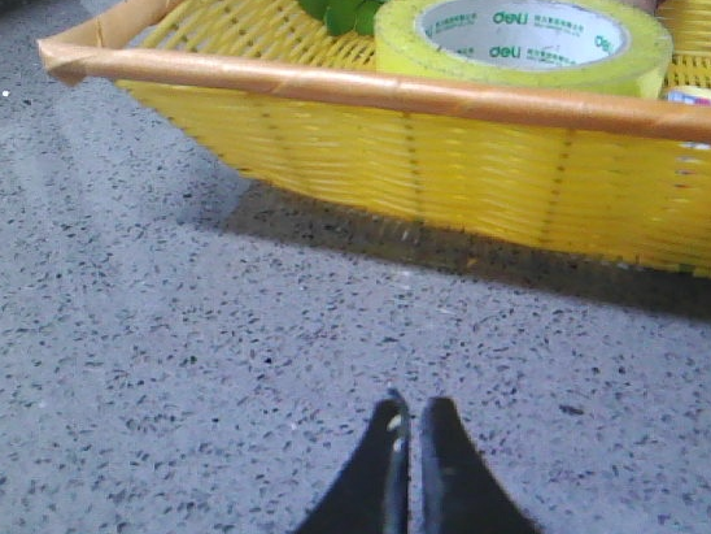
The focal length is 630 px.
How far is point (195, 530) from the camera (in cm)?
14.6
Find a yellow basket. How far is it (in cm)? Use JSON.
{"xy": [418, 168], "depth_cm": 20.1}
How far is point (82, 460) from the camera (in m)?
0.159
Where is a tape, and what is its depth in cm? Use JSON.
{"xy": [524, 39], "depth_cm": 28.7}
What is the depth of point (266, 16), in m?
0.313
